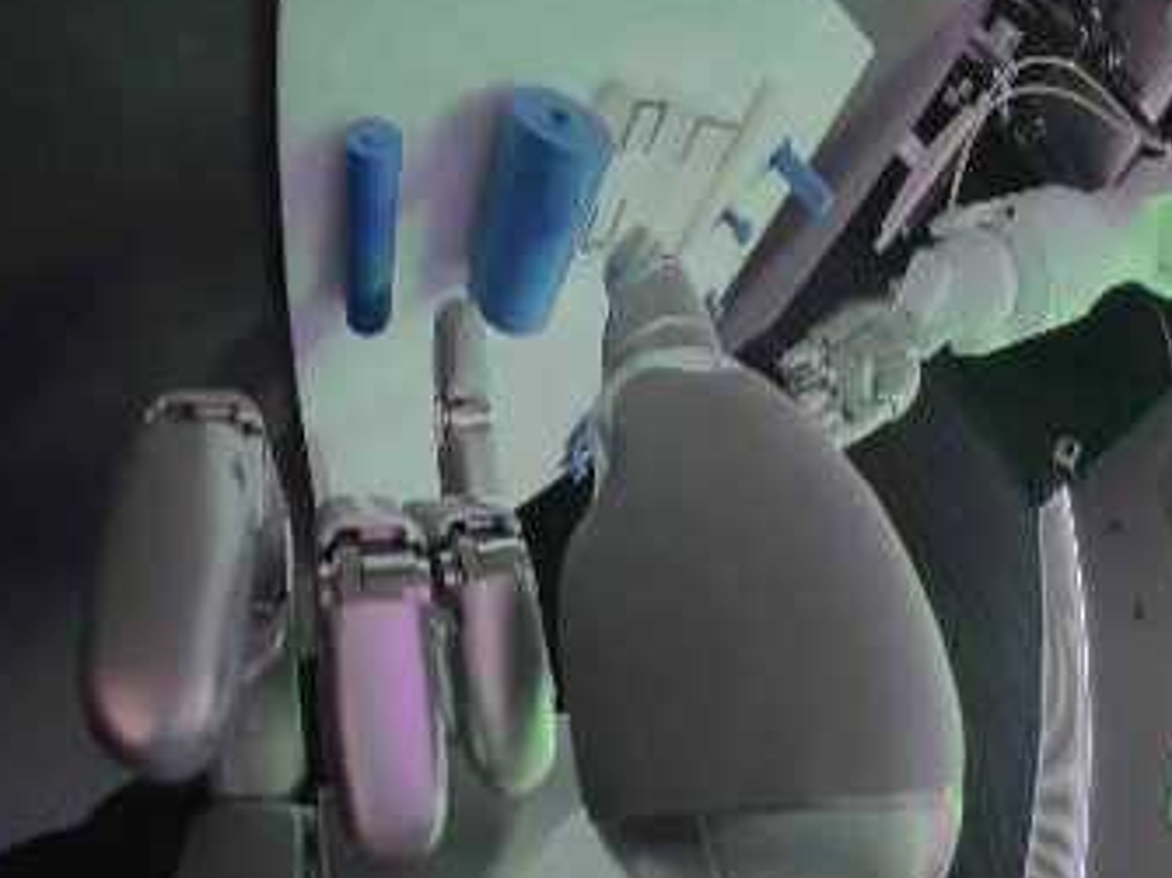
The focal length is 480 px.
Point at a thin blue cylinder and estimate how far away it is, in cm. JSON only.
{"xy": [372, 225], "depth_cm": 10.2}
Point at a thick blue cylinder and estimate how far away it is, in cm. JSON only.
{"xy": [519, 208], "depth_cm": 12.5}
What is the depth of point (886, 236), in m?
1.45
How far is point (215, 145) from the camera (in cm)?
7.7
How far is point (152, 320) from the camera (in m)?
0.09
